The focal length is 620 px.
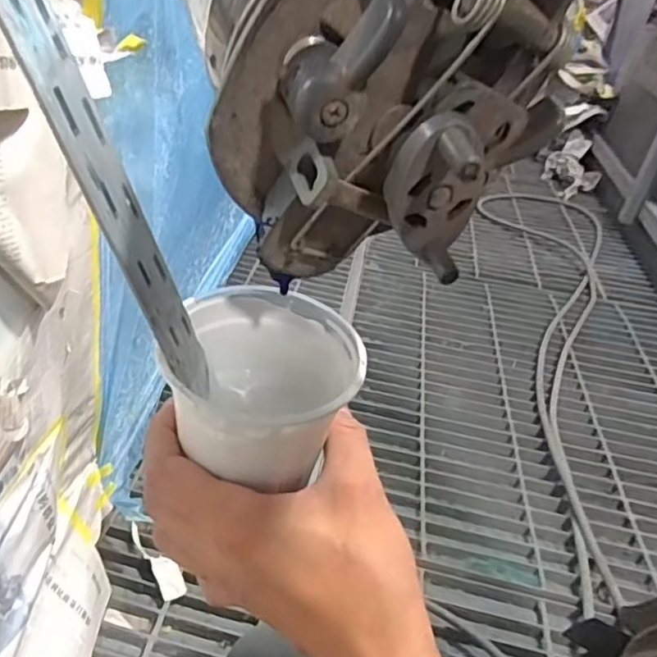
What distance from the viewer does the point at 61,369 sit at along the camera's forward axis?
0.565 m

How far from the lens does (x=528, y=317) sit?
68.63 inches

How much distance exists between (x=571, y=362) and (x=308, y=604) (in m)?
1.473

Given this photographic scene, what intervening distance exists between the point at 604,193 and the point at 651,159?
377 millimetres

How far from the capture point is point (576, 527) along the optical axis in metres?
1.109

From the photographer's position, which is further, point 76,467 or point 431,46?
point 76,467

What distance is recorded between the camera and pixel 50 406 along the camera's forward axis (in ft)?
1.838

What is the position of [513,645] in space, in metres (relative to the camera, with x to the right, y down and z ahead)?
(0.258, 0.462, 0.894)

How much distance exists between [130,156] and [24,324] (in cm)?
21.6

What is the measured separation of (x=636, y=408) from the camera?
1.460 metres

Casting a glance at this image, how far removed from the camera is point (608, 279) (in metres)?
2.041

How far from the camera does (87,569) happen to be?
68.4 cm

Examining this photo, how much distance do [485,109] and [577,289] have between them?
6.153 ft

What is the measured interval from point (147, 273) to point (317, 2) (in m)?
0.105

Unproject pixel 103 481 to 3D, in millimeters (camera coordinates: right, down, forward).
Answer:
(-293, 199, 749)

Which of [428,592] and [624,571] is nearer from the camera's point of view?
[428,592]

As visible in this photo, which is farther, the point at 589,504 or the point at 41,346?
the point at 589,504

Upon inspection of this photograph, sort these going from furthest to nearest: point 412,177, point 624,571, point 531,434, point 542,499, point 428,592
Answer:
point 531,434, point 542,499, point 624,571, point 428,592, point 412,177

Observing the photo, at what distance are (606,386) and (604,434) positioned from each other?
186 millimetres

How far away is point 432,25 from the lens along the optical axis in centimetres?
19.1

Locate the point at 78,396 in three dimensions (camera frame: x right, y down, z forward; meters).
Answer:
(-0.268, 0.074, 0.620)

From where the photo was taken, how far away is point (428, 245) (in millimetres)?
205

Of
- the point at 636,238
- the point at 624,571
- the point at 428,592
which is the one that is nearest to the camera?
the point at 428,592
